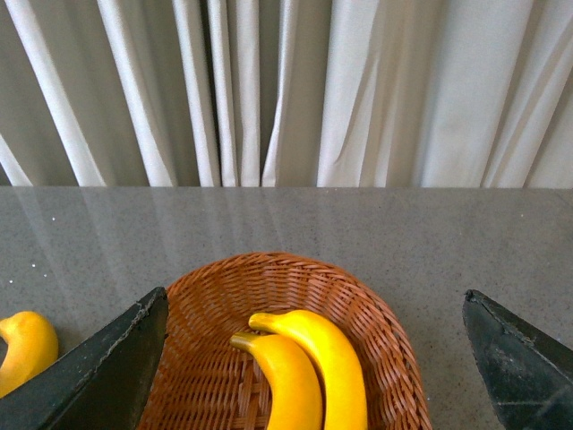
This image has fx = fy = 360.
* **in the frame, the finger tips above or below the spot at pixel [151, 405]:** above
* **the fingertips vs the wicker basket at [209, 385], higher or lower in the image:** higher
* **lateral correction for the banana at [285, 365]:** 0.4 inches to the left
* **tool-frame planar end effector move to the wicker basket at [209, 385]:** 3.0 inches to the left, 8.4 inches down
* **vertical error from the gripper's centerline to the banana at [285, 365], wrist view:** 6.9 inches down
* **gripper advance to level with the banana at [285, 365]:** 4.5 inches
